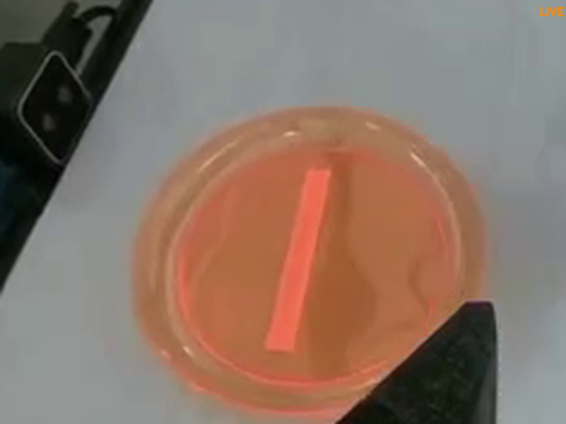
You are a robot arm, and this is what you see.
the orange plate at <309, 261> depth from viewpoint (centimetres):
36.4
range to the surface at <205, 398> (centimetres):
33.9
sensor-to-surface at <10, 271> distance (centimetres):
39.2
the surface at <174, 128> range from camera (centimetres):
42.6
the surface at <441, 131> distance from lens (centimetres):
39.9
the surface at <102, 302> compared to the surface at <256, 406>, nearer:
surface at <256, 406>
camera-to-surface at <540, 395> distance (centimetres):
31.4
